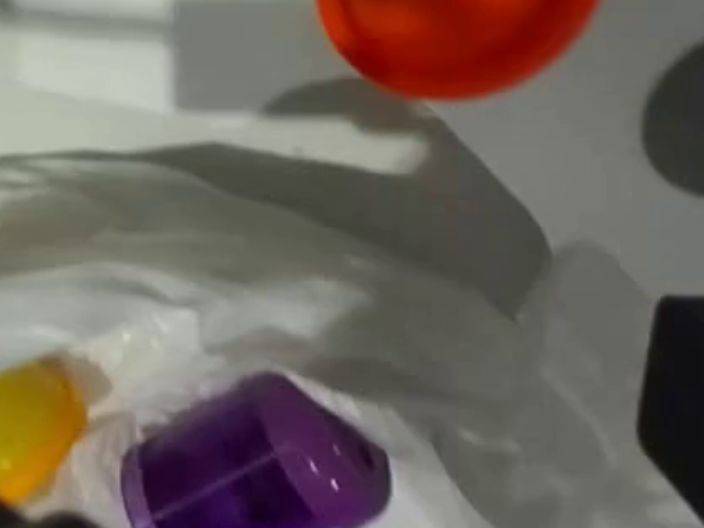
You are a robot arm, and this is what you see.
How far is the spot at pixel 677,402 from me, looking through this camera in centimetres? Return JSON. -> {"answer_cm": 16.4}
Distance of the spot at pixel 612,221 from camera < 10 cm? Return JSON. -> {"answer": false}
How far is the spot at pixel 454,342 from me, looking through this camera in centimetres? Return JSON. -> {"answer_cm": 25.1}
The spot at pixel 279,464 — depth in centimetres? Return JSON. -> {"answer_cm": 31.6}
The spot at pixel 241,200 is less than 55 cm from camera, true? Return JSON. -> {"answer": true}
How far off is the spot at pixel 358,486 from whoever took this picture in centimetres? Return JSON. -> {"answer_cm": 31.6}
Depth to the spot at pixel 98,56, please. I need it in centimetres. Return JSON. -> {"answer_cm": 28.6}
